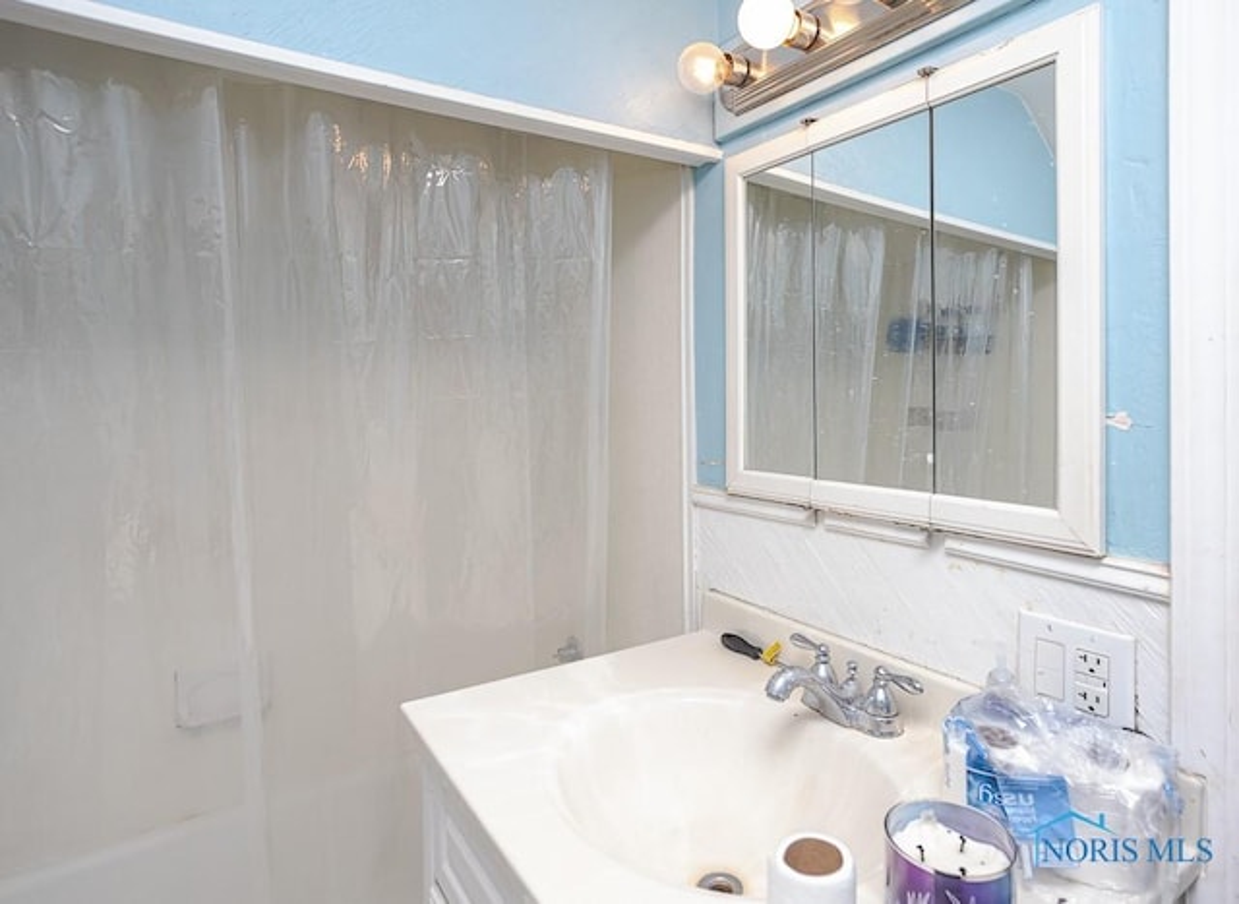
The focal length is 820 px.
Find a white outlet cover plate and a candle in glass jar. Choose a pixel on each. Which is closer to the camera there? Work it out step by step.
White outlet cover plate: pixel (1071, 649), depth ≈ 78.4 cm
Candle in glass jar: pixel (949, 848), depth ≈ 62.6 cm
Comparison: 62.6 < 78.4
Closer to the camera: candle in glass jar
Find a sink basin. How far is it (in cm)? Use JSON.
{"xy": [726, 781], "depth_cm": 95.3}
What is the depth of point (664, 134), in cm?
112.8
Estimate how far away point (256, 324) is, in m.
1.166
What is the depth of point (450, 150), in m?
1.204
